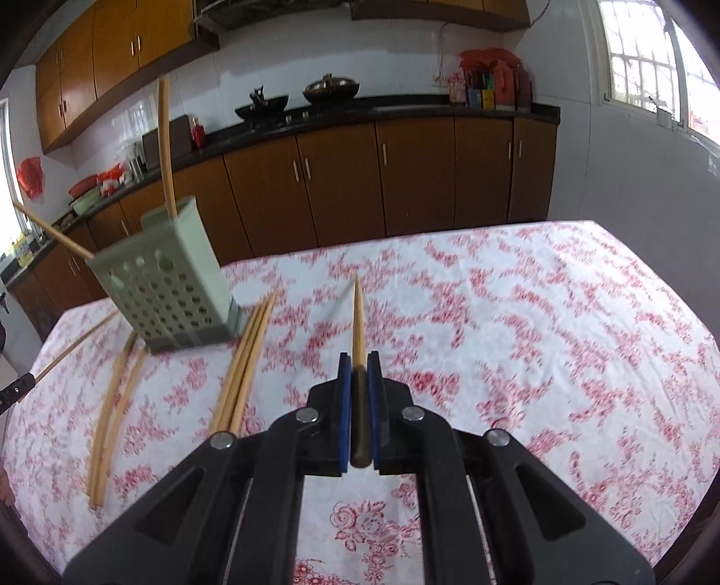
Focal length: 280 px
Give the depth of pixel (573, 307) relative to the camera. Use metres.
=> Somewhere near 0.240 m.
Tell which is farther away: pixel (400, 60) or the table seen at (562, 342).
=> Pixel (400, 60) is further away.
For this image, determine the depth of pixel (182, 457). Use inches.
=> I'd estimate 6.4 in.
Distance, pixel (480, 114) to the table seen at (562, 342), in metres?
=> Around 1.396 m, point to point.
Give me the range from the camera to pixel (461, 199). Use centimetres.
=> The depth is 140.7 cm.
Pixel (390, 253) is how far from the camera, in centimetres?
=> 36.1 cm or so.
